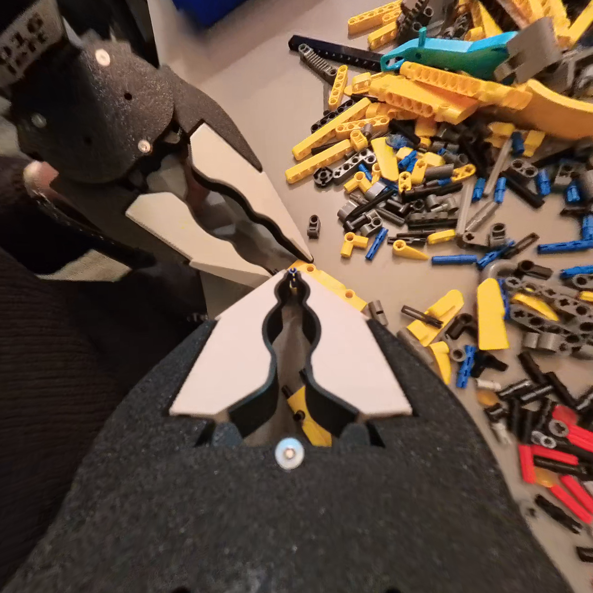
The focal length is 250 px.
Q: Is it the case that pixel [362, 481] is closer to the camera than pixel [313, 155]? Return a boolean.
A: True
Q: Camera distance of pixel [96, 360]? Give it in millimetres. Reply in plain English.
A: The camera is separated from pixel [96, 360] by 192 millimeters.
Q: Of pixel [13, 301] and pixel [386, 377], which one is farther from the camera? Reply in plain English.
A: Out of pixel [386, 377] and pixel [13, 301], the one further from the camera is pixel [13, 301].
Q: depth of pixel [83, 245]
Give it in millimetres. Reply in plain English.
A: The distance between the lens and pixel [83, 245] is 292 millimeters.
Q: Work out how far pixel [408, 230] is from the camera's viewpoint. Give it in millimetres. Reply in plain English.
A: The distance from the camera to pixel [408, 230] is 169 millimeters.
